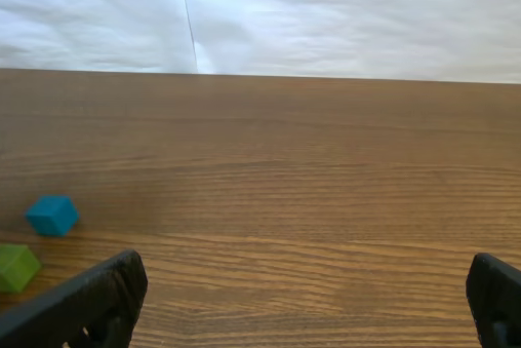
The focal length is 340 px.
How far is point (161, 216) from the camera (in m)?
0.34
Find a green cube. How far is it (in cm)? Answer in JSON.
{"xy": [7, 268], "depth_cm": 25.6}
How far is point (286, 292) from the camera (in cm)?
27.2
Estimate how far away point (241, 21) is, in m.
0.57
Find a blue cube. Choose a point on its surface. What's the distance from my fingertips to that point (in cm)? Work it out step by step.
Where the fingertips would meet: at (306, 270), depth ≈ 9.9 cm
Blue cube: at (53, 215), depth ≈ 30.3 cm
Forward = object depth - fingertip depth = 30.3 - 9.9 = 20.4 cm
Right of the fingertips ≈ -22.8 cm
Down from the fingertips ≈ 1.3 cm
Straight-line distance = √(forward² + right² + down²) = √(20.4² + (-22.8)² + 1.3²) = 30.6 cm
